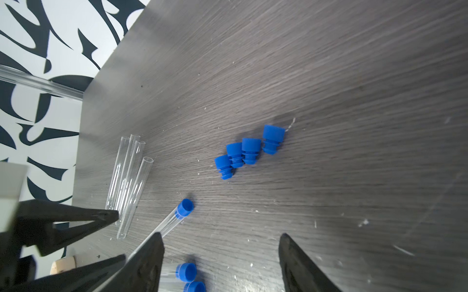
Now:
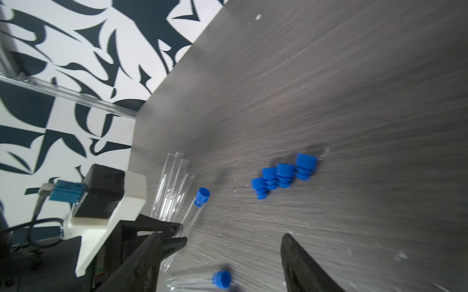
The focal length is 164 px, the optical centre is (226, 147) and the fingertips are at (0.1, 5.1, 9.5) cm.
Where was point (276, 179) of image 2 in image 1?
[241, 156]
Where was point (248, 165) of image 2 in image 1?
[211, 143]
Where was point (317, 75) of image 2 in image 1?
[284, 38]
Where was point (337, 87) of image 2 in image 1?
[305, 50]
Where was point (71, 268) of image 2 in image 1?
out of view
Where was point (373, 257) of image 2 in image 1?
[338, 227]
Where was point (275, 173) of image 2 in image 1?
[241, 148]
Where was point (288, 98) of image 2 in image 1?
[254, 65]
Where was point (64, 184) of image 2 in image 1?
out of view
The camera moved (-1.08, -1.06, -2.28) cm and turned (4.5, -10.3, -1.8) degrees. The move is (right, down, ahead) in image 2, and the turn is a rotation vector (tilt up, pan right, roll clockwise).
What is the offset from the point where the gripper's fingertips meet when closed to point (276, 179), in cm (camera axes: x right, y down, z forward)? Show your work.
Same point in image 1: (241, 156)
Lens distortion: small
Corrected for the turn = (241, 156) rotated by (-4.5, 10.3, 1.8) degrees = (271, 171)
Disparity in y = 171 − 179 = -8 px, too small to triangulate
Estimated depth ≈ 16.4 cm
Right of the camera ≈ 5.0 cm
Down from the camera ≈ 3.0 cm
Offset = (right, down, depth) − fingertips = (5.0, 3.0, 16.4) − (0.1, 5.1, 9.5) = (4.9, -2.1, 6.9) cm
Between the fingers? no
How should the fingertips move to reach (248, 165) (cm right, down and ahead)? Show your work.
Same point in image 1: (211, 143)
Lens distortion: small
Corrected for the turn = (211, 143) rotated by (-4.5, 10.3, 1.8) degrees = (241, 156)
Disparity in y = 156 − 165 = -9 px, too small to triangulate
Estimated depth ≈ 21.0 cm
Right of the camera ≈ 2.8 cm
Down from the camera ≈ 2.1 cm
Offset = (right, down, depth) − fingertips = (2.8, 2.1, 21.0) − (0.1, 5.1, 9.5) = (2.7, -3.0, 11.5) cm
Between the fingers? no
